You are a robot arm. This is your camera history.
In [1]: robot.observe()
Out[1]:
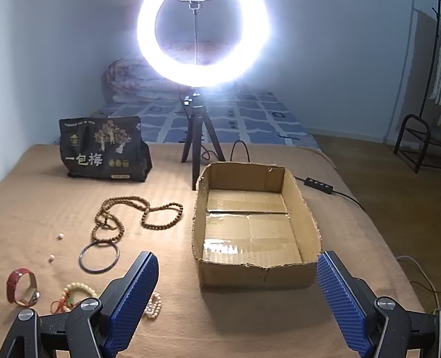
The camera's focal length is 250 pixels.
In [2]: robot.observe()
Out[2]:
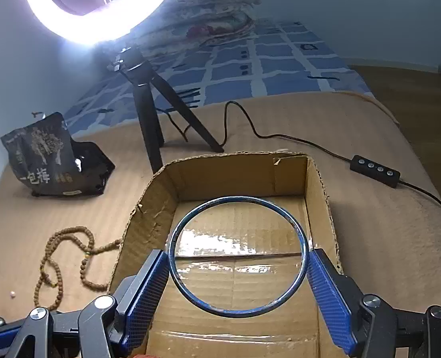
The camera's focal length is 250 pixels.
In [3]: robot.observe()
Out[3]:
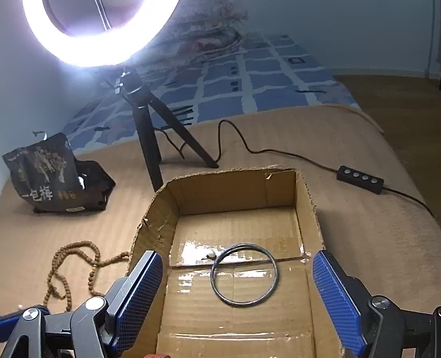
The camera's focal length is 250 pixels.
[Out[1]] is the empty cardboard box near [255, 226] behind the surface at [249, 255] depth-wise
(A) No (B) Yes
(B) Yes

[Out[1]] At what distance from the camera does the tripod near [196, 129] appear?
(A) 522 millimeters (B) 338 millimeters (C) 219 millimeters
(A) 522 millimeters

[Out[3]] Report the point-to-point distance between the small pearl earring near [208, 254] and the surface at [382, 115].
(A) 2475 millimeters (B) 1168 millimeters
(B) 1168 millimeters

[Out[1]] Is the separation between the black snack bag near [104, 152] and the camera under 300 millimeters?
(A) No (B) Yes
(A) No

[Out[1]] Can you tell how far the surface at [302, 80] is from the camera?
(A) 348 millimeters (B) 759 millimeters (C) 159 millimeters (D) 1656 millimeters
(D) 1656 millimeters

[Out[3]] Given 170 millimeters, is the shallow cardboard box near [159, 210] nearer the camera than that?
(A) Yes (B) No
(B) No

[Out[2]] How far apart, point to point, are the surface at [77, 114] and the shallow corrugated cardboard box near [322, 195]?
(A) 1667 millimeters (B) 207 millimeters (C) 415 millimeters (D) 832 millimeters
(D) 832 millimeters

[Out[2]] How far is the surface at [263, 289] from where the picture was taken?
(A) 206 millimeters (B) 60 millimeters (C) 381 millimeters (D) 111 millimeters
(A) 206 millimeters

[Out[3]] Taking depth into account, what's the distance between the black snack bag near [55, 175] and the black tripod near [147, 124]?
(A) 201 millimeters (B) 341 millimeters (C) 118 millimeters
(A) 201 millimeters

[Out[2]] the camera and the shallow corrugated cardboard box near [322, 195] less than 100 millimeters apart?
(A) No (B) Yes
(A) No

